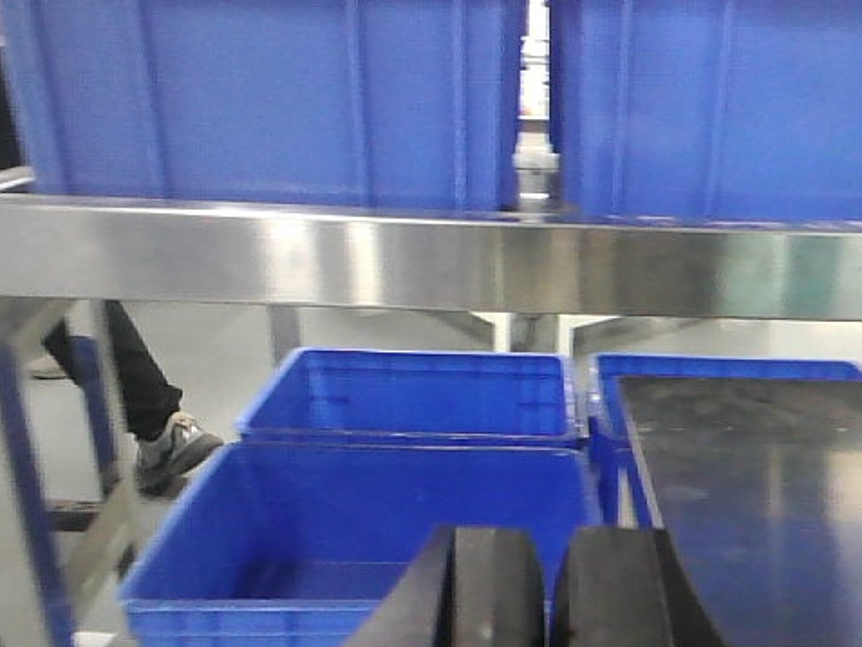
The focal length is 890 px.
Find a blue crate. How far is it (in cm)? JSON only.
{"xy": [356, 102], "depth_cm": 58.5}
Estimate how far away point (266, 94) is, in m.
0.586
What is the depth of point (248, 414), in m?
1.087
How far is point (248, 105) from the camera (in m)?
0.588
